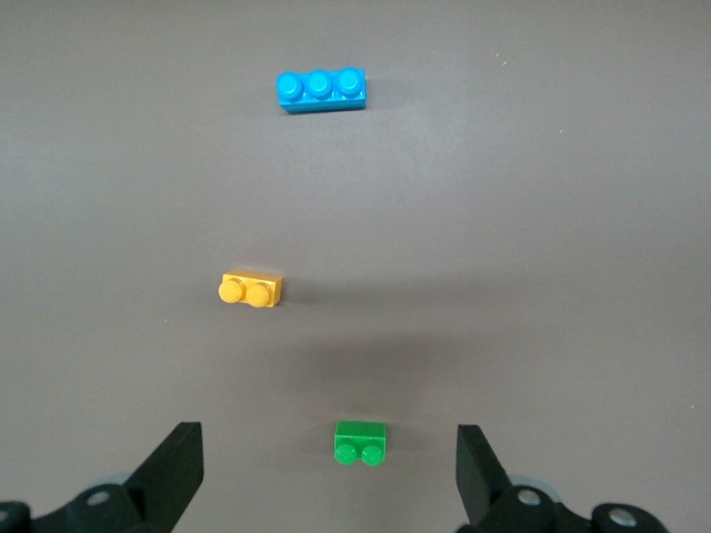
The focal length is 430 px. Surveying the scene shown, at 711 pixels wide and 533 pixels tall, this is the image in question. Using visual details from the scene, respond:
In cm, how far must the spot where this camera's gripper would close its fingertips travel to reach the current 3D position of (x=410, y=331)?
38.2

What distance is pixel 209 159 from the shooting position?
51.1cm

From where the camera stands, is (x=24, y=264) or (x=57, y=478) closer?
(x=24, y=264)

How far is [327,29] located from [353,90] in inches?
3.81

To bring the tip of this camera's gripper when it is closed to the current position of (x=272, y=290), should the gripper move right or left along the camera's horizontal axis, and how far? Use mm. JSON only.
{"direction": "left", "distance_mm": 89}

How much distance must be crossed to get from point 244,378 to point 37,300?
28.3 centimetres

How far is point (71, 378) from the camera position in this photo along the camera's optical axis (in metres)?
0.56

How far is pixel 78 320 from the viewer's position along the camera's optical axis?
0.55 metres

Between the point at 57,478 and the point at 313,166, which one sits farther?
the point at 57,478

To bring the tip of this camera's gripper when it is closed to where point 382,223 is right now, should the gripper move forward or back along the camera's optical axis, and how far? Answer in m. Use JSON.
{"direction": "forward", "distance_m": 0.354}

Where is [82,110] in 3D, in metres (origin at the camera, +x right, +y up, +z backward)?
(-0.327, 0.191, -0.506)

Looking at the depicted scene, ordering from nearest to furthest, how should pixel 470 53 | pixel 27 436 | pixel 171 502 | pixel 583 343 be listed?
1. pixel 171 502
2. pixel 470 53
3. pixel 583 343
4. pixel 27 436

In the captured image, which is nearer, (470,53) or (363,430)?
(470,53)

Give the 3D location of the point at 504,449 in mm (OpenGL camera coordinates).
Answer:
(191, -232, -560)

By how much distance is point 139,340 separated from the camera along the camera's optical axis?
21.70 inches

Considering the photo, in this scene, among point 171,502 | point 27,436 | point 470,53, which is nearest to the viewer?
point 171,502

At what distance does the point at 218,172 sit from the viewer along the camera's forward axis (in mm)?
513

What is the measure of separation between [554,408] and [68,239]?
0.65 meters

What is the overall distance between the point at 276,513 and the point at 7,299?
1.478 feet

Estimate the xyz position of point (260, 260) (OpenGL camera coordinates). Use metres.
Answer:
(-0.121, 0.014, -0.530)

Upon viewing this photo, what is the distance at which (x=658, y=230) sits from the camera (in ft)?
1.67

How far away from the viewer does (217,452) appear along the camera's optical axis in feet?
1.88

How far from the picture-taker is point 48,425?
57.5 centimetres

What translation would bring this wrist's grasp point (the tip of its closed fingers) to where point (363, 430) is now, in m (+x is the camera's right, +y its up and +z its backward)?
(0.016, -0.137, -0.375)

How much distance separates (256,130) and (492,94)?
0.908 ft

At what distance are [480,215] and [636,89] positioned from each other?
22.2 cm

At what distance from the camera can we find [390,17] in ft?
1.58
